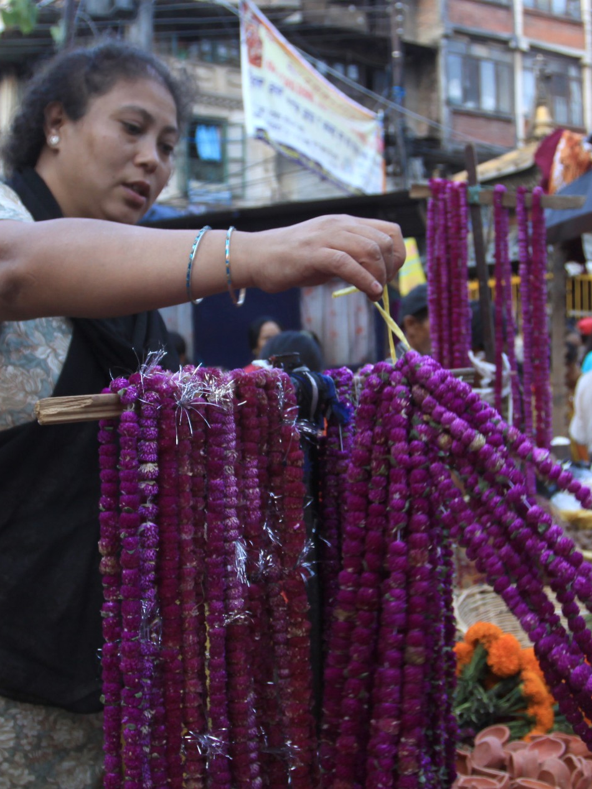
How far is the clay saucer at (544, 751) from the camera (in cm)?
192.3
